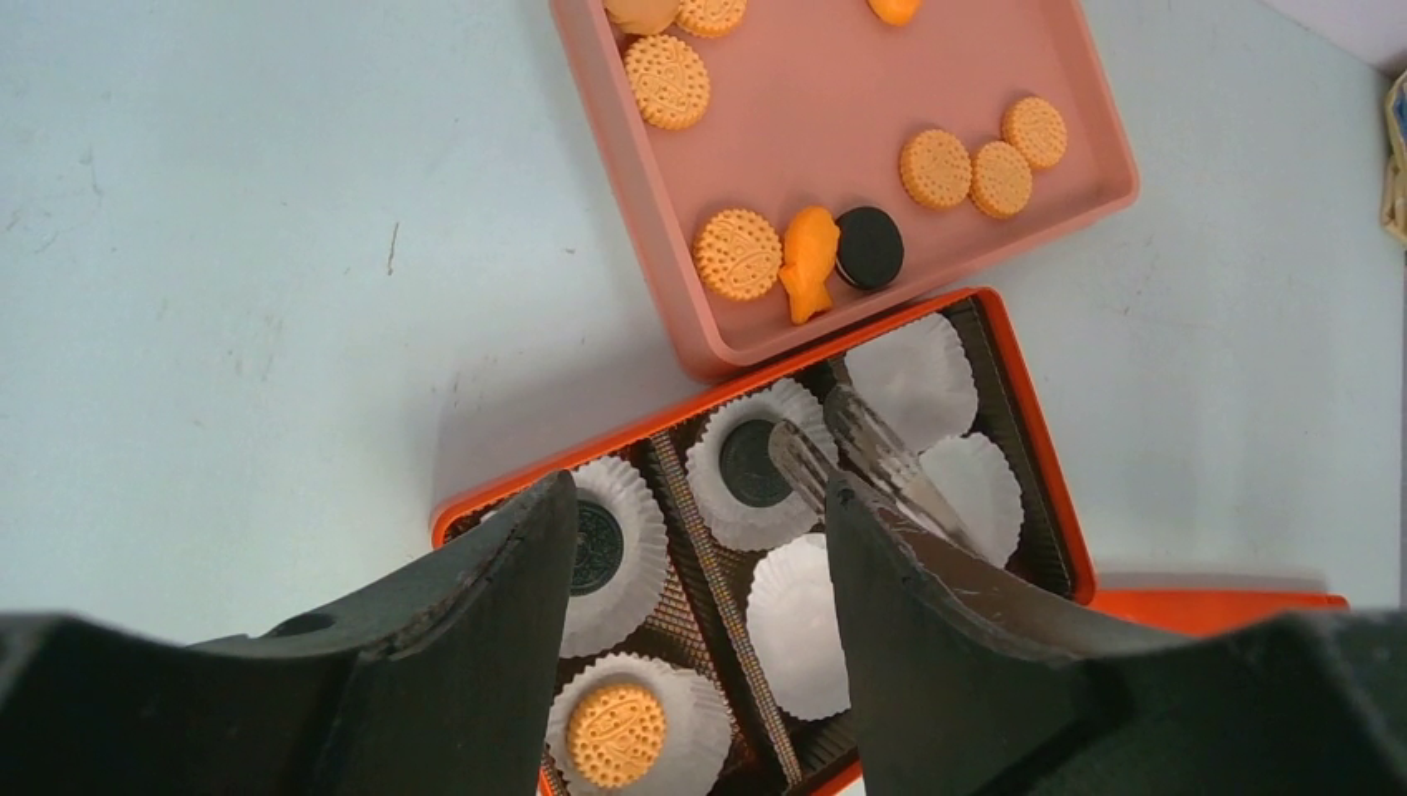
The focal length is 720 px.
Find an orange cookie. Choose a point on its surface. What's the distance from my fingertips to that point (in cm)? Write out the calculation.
Where the fingertips would meet: at (699, 486), depth ≈ 14.9 cm
Orange cookie: at (740, 244), depth ≈ 37.0 cm
Forward = object depth − fingertip depth = 37.0 − 14.9 = 22.1 cm
Right of the fingertips ≈ 1.9 cm
Down from the fingertips ≈ -9.9 cm
Total distance = √(forward² + right² + down²) = √(22.1² + 1.9² + (-9.9)²) = 24.3 cm
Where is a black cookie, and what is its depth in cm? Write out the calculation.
Location: (871, 241)
Opposite edges: (870, 208), (870, 289)
Apparent size = 289 − 208 = 81 px
Physical size ≈ 4.6 cm
Distance = focal length × physical size ÷ apparent size = 720 × 4.6 ÷ 81 = 40.9 cm
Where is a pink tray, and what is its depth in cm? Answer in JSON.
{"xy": [833, 82], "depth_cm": 41.5}
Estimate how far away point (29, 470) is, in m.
0.277
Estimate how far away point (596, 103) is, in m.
0.360
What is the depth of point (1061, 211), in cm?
47.4
